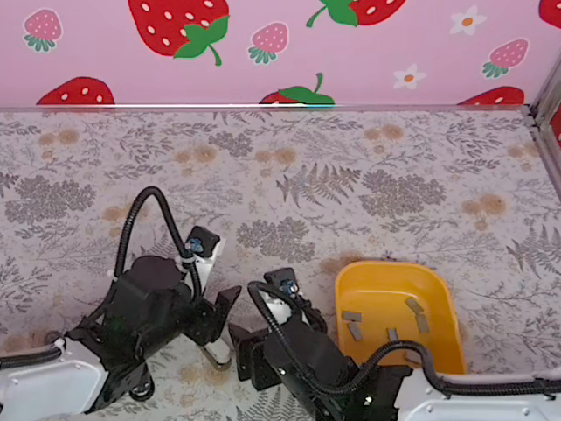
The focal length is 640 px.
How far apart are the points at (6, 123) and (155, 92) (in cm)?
29.1
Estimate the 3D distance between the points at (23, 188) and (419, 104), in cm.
77.7
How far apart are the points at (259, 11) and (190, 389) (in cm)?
63.4
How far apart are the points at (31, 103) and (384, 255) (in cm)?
73.3
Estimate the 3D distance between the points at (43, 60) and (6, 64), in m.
0.072
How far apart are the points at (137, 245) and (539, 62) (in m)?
0.818
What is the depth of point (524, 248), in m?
1.040
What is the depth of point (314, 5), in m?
1.099
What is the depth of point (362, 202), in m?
1.105
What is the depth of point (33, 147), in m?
1.179
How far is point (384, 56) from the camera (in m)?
1.190
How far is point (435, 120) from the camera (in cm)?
122.6
